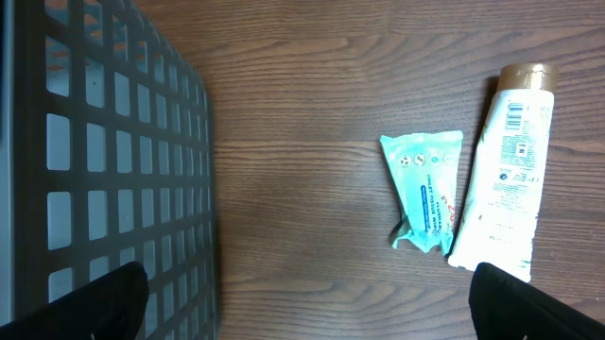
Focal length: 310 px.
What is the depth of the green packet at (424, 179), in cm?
32.3
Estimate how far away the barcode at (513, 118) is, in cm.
29.8
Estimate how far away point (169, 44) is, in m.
0.265
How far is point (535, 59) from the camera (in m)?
0.328
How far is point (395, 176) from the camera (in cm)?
31.9
